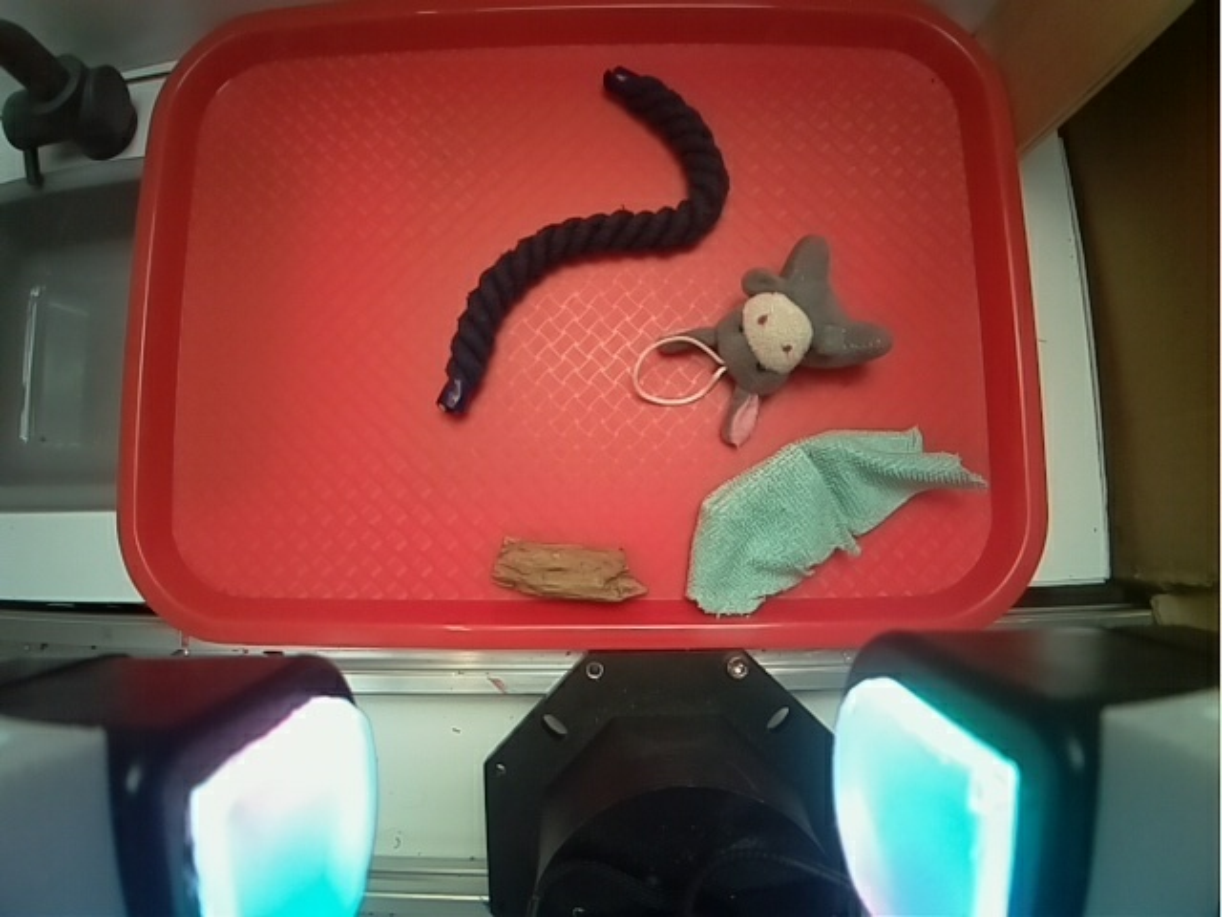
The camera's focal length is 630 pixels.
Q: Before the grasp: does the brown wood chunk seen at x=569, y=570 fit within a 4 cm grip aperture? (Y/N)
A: Y
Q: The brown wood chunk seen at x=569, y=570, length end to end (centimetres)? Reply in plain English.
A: around 6.1 cm
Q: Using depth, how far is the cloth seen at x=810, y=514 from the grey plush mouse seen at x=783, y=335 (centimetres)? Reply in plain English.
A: Estimated: 7.5 cm.
